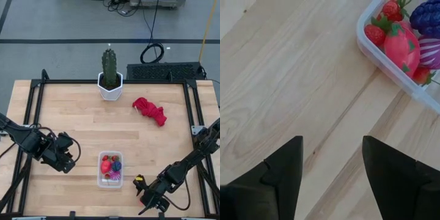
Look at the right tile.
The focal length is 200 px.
1. what sideways move puts the gripper in line with the magenta striped ball at 438,51? (Unit: centimeters)
14.4 cm to the right
2. Moving forward 10 cm along where it's aimed, does the hand stay short of the magenta striped ball at 438,51? (yes/no)
Yes
3. in gripper frame, up/down to the magenta striped ball at 438,51? (Unit: centimeters)
4.2 cm up
